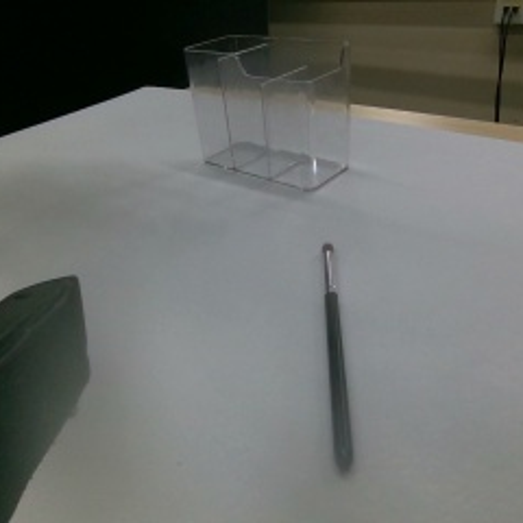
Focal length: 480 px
Is the organizer's width bigger than 3.1 inches?
yes
